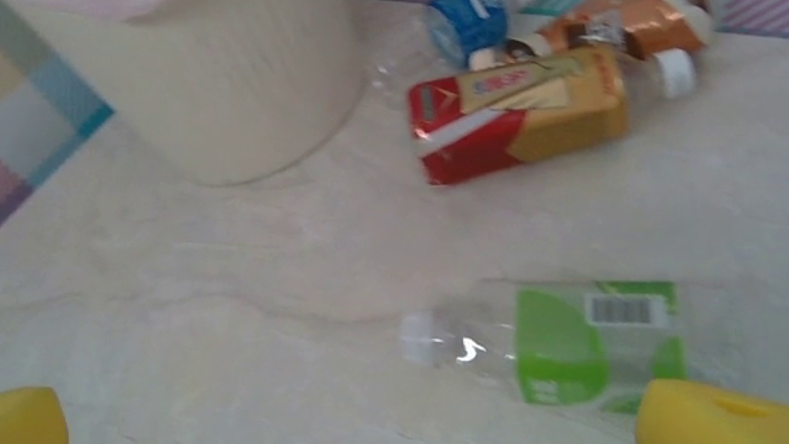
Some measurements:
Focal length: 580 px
**Question:** If the photo were flipped vertically, which side would the green-label bottle at pixel column 566, row 343 be on, right or left?
**Answer:** Right.

**Question:** Suppose the lens faces north horizontally: is the bin at pixel column 187, row 8 more to the west or east of the image centre?
**Answer:** West.

